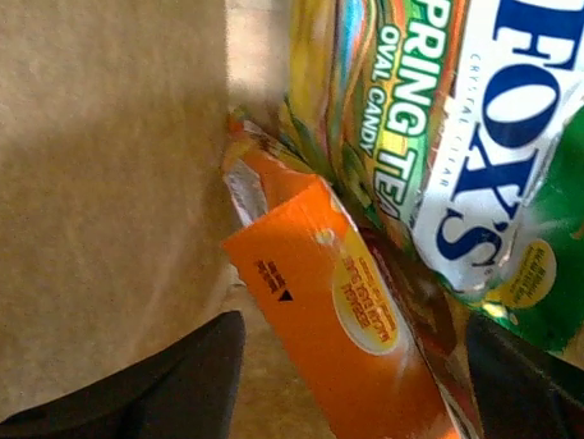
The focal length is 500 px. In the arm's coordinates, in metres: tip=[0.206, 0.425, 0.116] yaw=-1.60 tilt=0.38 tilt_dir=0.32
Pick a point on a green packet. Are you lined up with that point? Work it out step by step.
Green packet: at (501, 95)
Going straight down, the gripper lands at: (351, 311)
Offset right in the picture ≈ 0.036 m
Offset up in the picture ≈ 0.061 m
Picture right, in the arm's axes = (cos(yaw), sin(yaw)) = (cos(-1.60), sin(-1.60)) = (-0.029, -1.000)
Picture up, in the arm's axes = (-sin(yaw), cos(yaw)) = (1.000, -0.029)
Move = offset right * picture right + offset up * picture up = 0.036 * (-0.029, -1.000) + 0.061 * (1.000, -0.029) = (0.060, -0.038) m
Goal = tip + move = (0.206, 0.425) + (0.060, -0.038) = (0.266, 0.387) m
Distance to move = sqrt(0.060^2 + (-0.038)^2) = 0.071 m
Lined up (within 0.02 m)? 0.071 >= 0.02, so no
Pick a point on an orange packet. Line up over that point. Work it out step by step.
Orange packet: at (302, 256)
Going straight down, the gripper lands at: (351, 311)
Offset right in the picture ≈ -0.011 m
Offset up in the picture ≈ 0.025 m
Picture right, in the arm's axes = (cos(yaw), sin(yaw)) = (cos(-1.60), sin(-1.60)) = (-0.029, -1.000)
Picture up, in the arm's axes = (-sin(yaw), cos(yaw)) = (1.000, -0.029)
Move = offset right * picture right + offset up * picture up = -0.011 * (-0.029, -1.000) + 0.025 * (1.000, -0.029) = (0.025, 0.010) m
Goal = tip + move = (0.206, 0.425) + (0.025, 0.010) = (0.231, 0.435) m
Distance to move = sqrt(0.025^2 + 0.010^2) = 0.027 m
Lined up already (within 0.02 m)? 0.027 >= 0.02, so no
